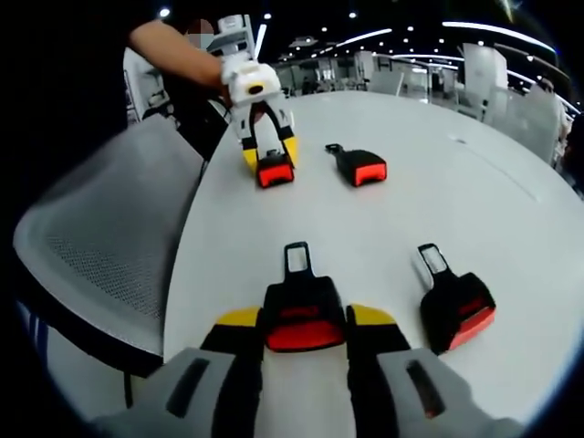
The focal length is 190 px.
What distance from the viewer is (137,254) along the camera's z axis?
165 mm

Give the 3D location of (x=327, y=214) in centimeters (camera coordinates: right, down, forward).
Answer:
(3.0, -0.9, 20.3)

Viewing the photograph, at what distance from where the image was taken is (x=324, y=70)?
16.231 ft

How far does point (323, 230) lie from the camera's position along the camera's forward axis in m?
0.187

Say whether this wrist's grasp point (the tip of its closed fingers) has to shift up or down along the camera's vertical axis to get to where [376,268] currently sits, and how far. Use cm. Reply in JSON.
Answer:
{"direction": "up", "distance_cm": 2.5}

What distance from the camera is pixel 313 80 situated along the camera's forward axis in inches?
203.78

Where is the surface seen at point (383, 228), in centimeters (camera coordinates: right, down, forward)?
(8.3, 0.5, 17.5)

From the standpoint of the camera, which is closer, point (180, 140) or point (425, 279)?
point (425, 279)

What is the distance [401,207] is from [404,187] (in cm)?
4.4

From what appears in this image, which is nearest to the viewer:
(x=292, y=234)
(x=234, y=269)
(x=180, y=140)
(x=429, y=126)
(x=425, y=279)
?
(x=425, y=279)

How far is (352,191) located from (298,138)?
26.4 cm

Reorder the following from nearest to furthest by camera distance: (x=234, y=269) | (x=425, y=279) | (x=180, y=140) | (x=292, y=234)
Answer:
1. (x=425, y=279)
2. (x=234, y=269)
3. (x=292, y=234)
4. (x=180, y=140)

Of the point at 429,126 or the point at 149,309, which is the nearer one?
the point at 149,309

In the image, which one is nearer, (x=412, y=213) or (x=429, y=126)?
(x=412, y=213)

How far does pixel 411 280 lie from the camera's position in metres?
0.128

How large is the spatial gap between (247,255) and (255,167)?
153mm

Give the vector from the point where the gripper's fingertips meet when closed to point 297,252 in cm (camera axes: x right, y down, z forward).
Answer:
(-0.5, -3.6, 4.6)

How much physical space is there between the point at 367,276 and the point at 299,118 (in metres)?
0.640

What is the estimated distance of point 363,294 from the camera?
0.429 feet

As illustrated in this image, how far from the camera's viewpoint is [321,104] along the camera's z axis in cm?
85.1

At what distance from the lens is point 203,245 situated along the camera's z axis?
0.664 feet

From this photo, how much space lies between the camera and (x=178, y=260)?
18.9 centimetres

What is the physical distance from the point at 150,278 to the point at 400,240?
26.8cm

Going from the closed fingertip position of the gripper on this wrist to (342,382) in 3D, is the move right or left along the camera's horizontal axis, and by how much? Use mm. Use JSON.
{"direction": "right", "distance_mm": 23}

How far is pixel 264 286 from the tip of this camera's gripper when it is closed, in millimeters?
43

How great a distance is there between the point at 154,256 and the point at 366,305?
240mm

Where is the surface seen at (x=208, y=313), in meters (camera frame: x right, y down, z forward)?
(-0.076, 0.076, 0.137)
